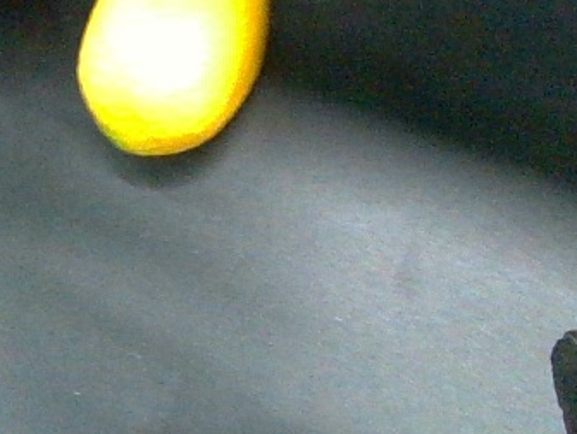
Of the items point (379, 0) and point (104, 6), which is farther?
point (379, 0)

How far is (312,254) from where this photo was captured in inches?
8.86

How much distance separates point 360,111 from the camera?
23.7 cm

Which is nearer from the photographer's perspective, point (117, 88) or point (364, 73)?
point (117, 88)

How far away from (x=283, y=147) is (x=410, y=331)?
73mm

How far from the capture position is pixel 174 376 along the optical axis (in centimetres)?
21.5

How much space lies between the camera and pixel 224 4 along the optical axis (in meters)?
0.203

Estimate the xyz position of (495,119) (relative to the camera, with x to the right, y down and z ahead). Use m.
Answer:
(0.068, -0.032, 0.235)

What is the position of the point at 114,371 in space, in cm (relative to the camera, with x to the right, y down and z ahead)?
(-5.6, 4.9, 21.6)

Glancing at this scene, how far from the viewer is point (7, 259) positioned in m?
0.228

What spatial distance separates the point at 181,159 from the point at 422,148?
0.081 m

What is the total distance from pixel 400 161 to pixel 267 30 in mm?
68

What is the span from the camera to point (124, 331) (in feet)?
0.721

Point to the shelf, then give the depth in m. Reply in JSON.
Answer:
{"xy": [490, 209], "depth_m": 0.227}

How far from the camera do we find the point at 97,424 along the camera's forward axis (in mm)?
211

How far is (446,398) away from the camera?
213mm

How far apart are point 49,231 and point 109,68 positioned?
65 millimetres

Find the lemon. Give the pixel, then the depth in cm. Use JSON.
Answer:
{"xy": [173, 38], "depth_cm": 19.8}
